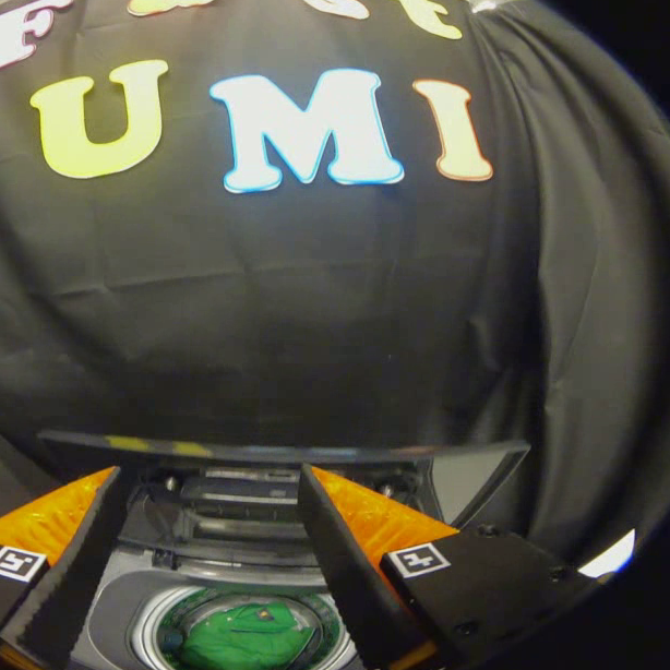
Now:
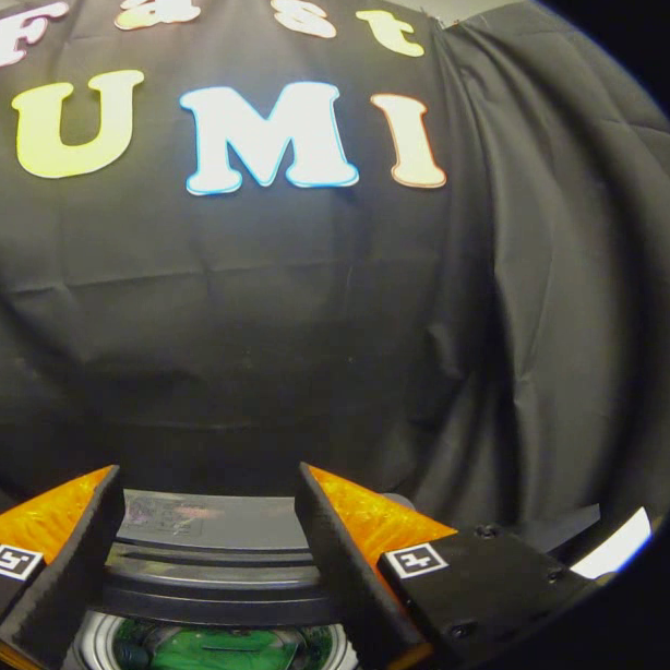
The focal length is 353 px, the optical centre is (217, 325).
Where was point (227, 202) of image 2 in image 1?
[267, 200]
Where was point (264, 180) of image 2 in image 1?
[305, 177]
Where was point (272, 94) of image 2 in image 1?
[308, 82]
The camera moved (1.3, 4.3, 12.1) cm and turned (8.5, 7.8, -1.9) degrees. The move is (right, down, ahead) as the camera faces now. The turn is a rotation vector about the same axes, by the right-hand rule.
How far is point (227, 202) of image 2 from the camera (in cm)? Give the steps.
Match in image 1: (267, 200)
Lens distortion: too large to triangulate
Depth by eye ≈ 59.0 cm
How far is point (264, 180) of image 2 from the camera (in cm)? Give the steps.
Match in image 1: (305, 177)
Lens distortion: too large to triangulate
Depth by eye ≈ 57.4 cm
